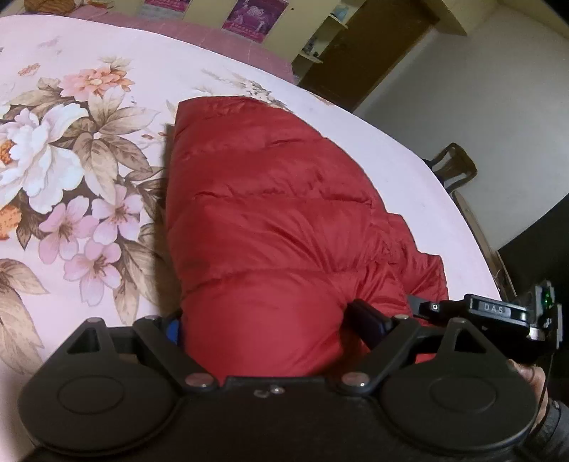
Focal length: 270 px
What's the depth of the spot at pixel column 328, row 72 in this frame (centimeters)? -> Looks like 247.4 cm.
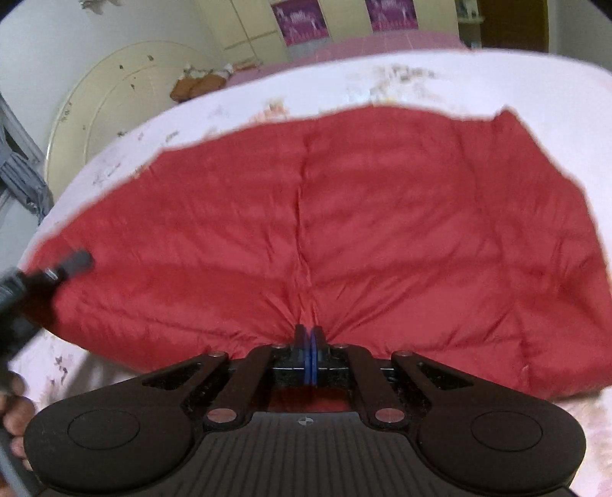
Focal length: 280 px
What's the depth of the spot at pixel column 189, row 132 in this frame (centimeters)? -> Looks like 49.0 cm.
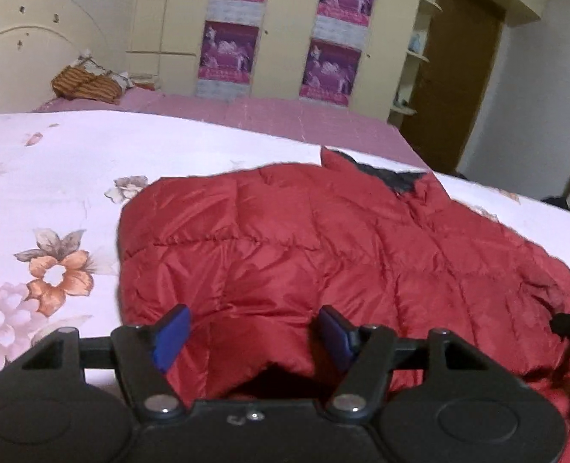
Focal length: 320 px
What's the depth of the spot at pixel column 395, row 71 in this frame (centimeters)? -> Looks like 206.5 cm.
